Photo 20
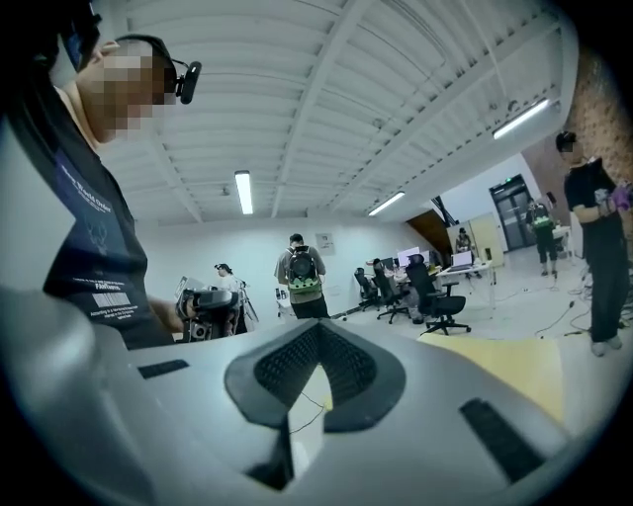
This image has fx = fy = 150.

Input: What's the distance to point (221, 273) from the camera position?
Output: 8.3 feet
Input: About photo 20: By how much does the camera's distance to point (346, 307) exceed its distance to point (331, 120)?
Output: 7.1 feet
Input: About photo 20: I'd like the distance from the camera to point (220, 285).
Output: 8.2 feet
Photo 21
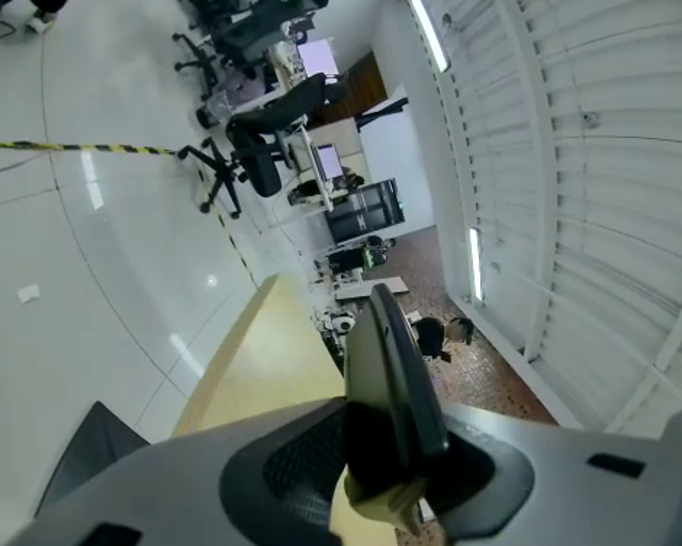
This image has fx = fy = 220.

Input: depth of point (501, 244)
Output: 8.5 feet
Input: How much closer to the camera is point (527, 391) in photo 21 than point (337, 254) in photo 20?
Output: 6.2 feet
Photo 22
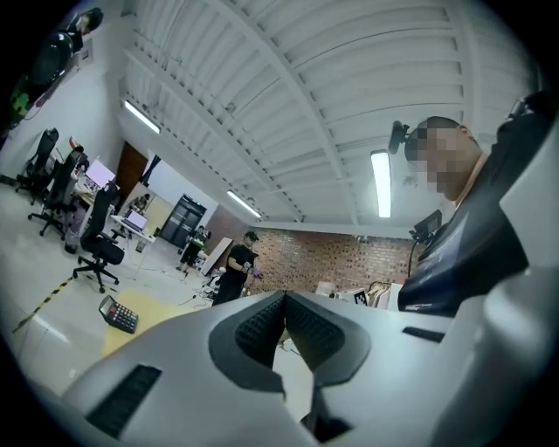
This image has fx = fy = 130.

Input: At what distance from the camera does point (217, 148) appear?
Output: 8.0 feet
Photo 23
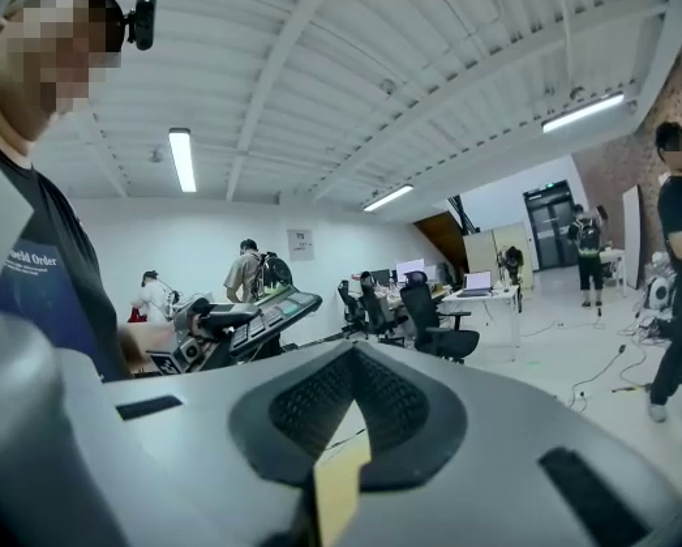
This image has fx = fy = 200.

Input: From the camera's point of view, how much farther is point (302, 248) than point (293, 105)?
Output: 6.9 feet
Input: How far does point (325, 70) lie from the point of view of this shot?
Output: 3.8 feet
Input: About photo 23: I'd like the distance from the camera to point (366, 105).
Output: 5.2 feet
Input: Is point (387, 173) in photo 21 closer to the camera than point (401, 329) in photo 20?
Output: nope
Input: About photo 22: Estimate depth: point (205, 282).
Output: 11.5 feet
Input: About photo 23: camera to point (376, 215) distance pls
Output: 15.8 feet
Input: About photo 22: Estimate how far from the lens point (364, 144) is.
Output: 4.5 feet
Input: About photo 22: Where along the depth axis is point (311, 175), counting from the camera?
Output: 7.4 feet
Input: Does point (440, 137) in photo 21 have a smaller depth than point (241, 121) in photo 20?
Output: nope
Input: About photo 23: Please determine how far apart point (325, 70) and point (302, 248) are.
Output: 9.2 feet
